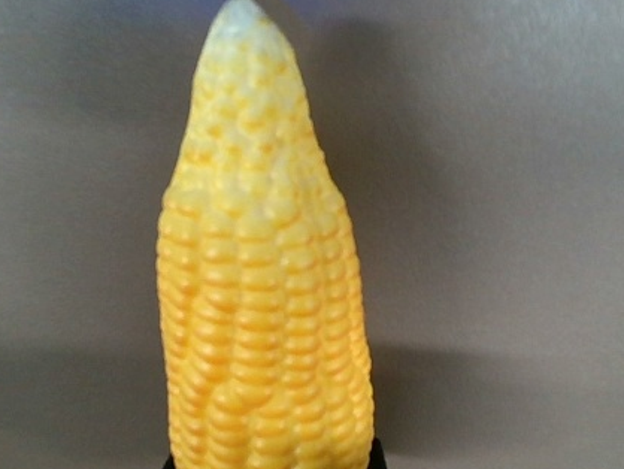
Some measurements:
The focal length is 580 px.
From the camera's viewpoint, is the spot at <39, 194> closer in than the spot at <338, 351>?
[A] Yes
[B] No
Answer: B
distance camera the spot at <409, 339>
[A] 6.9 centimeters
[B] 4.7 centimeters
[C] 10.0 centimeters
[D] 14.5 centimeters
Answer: D
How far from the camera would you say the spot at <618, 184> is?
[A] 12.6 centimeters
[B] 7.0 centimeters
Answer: A
